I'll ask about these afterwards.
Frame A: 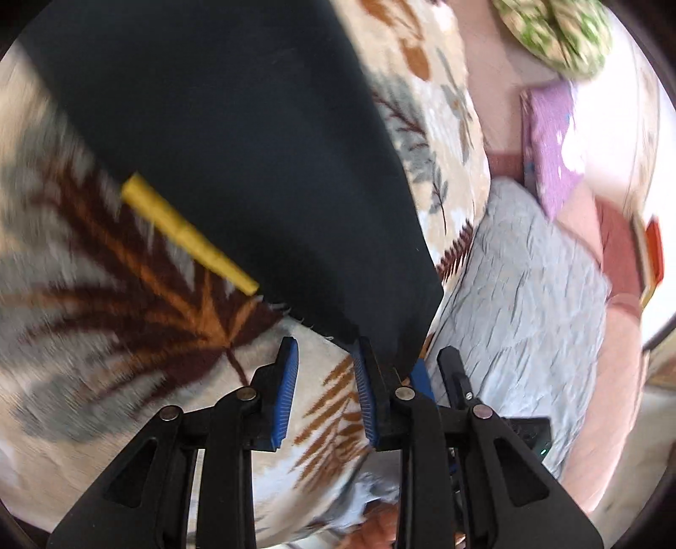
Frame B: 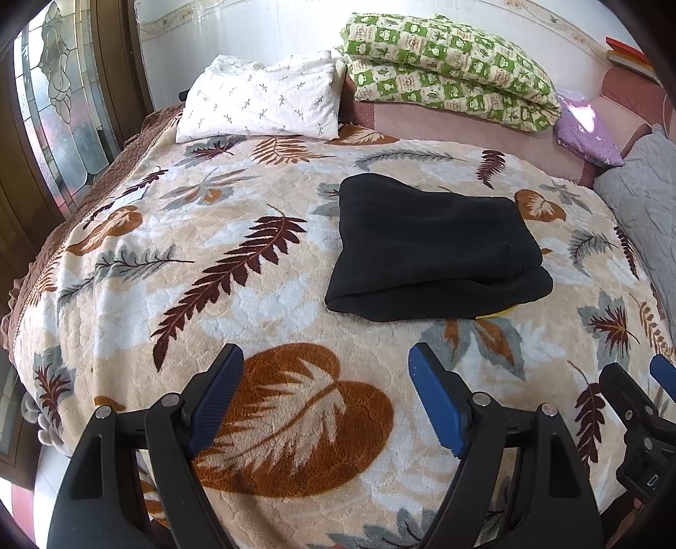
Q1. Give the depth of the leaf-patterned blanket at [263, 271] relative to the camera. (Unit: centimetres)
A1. 24.8 cm

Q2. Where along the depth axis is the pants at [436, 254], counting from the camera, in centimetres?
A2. 19.0 cm

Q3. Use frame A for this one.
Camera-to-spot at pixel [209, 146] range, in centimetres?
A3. 7.2 cm

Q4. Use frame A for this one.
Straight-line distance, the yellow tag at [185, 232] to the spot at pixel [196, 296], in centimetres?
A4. 2.4 cm

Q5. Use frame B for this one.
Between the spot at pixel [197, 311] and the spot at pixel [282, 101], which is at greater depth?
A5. the spot at pixel [282, 101]

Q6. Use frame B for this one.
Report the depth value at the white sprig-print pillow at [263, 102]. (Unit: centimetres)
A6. 45.1 cm

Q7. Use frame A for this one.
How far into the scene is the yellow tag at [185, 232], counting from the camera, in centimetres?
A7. 7.9 cm

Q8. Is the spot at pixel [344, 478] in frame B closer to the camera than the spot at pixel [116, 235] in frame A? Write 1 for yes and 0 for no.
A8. 0

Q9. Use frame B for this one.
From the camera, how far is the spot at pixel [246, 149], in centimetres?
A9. 48.2 cm

